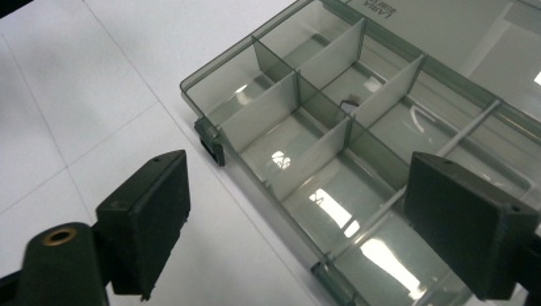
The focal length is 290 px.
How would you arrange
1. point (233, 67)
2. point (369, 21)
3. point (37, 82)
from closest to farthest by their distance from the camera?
point (369, 21), point (233, 67), point (37, 82)

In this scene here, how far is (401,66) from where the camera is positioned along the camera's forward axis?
221 millimetres

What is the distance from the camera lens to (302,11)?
0.219 meters

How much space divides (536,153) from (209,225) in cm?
21.5

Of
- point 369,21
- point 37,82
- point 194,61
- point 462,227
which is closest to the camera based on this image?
point 462,227

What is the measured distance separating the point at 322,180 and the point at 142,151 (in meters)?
0.143

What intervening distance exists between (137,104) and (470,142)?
259mm

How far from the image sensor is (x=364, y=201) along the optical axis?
18.3 centimetres

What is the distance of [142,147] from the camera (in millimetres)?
229

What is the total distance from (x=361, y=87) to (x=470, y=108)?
7.6cm

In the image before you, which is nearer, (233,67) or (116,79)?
(233,67)

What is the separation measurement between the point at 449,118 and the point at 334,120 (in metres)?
0.085

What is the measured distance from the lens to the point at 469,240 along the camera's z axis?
0.072m

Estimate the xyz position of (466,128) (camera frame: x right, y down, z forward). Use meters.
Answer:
(0.105, -0.013, 0.151)

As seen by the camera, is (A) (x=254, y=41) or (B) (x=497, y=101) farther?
(A) (x=254, y=41)

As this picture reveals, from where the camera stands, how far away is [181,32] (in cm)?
27.9

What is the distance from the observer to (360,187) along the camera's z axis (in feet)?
0.614

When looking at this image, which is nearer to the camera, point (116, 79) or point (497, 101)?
point (497, 101)

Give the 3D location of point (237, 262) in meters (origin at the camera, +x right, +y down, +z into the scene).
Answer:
(-0.021, 0.069, 0.181)

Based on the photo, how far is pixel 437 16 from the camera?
0.775 feet

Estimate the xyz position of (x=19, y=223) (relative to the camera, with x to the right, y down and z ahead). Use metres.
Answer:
(-0.193, 0.054, 0.218)

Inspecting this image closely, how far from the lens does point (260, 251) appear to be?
0.595ft

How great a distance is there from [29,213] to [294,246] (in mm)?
207
